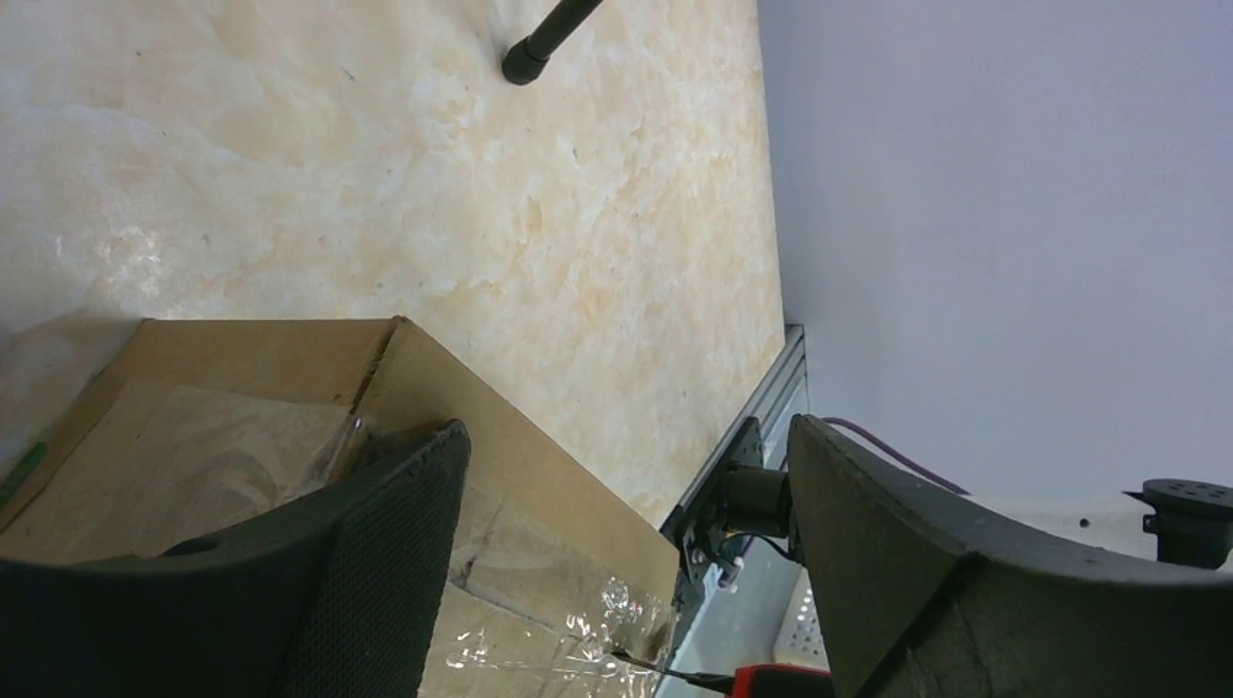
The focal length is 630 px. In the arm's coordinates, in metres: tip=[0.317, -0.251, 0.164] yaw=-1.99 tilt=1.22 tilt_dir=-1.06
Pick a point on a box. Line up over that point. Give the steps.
Box: at (224, 418)
Where the gripper would land: (514, 419)
Offset right in the image ≈ -0.053 m
Offset up in the image ≈ 0.003 m
Image right, in the arm's axes = (cos(yaw), sin(yaw)) = (cos(-1.99), sin(-1.99)) = (-0.407, -0.913)
Image up, in the arm's axes = (-sin(yaw), cos(yaw)) = (0.913, -0.407)
Move = offset right × image right + offset up × image up = -0.053 × (-0.407, -0.913) + 0.003 × (0.913, -0.407) = (0.024, 0.047) m
Goal = tip + move = (0.317, -0.251) + (0.024, 0.047) = (0.341, -0.204) m
Distance to move = √(0.024² + 0.047²) = 0.053 m
Lined up already (within 0.02 m)? 0.053 ≥ 0.02, so no
